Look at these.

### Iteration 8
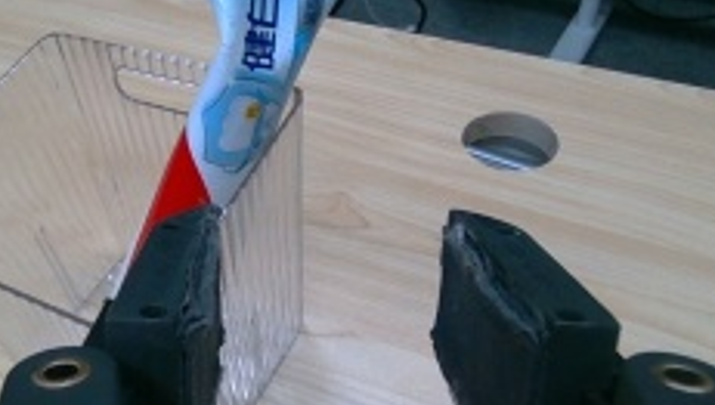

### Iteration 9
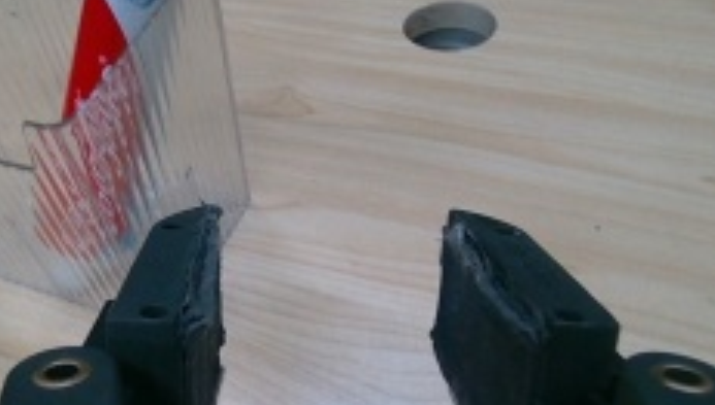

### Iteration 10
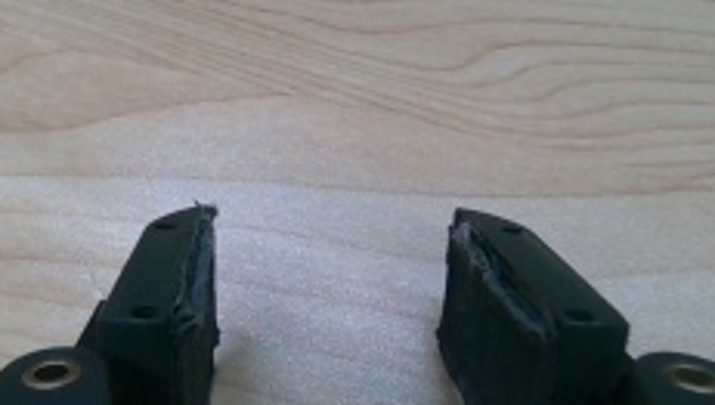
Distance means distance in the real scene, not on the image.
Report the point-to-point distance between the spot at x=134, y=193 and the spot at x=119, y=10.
Roughly 0.054m
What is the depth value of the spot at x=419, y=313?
Roughly 0.115m
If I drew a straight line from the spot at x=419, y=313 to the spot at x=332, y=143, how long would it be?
Roughly 0.040m
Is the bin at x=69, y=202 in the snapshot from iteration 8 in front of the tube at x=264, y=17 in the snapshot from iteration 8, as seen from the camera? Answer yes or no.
No
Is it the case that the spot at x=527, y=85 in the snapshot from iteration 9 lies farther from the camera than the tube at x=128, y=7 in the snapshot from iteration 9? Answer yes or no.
Yes
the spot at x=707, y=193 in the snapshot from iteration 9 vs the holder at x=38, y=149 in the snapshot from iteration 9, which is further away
The spot at x=707, y=193 in the snapshot from iteration 9
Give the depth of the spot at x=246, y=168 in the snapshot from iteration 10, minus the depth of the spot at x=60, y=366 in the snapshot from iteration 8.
0.066m
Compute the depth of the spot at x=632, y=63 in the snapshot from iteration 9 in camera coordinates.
Roughly 0.347m
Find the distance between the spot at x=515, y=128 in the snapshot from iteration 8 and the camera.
Roughly 0.399m
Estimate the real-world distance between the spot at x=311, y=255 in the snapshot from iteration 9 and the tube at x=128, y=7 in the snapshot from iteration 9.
Roughly 0.121m
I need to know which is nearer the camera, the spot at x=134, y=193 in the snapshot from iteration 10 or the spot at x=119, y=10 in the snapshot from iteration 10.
The spot at x=134, y=193 in the snapshot from iteration 10
